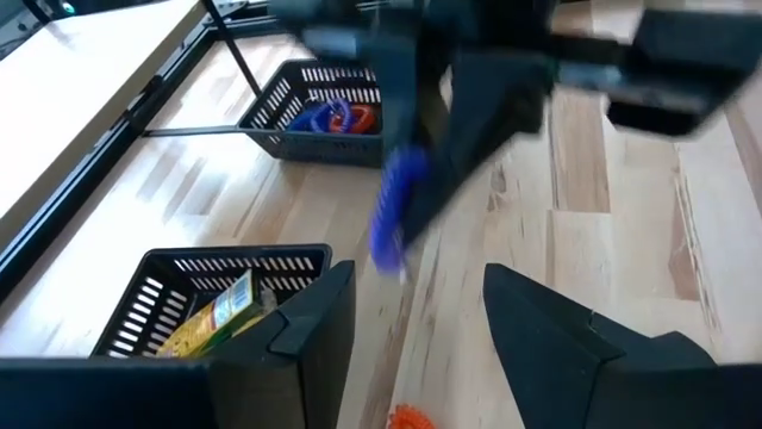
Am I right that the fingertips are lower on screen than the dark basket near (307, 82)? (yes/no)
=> Yes.
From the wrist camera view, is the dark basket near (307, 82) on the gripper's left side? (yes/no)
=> yes
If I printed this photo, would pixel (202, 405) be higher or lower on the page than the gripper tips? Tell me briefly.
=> In the photo, pixel (202, 405) appears lower than the gripper tips.
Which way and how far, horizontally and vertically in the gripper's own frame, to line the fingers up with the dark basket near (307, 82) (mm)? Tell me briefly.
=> Go 95 millimetres to the left and 50 millimetres up.
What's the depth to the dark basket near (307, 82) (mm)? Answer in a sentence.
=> From the viewpoint of this photo, the dark basket near (307, 82) is 425 millimetres away.
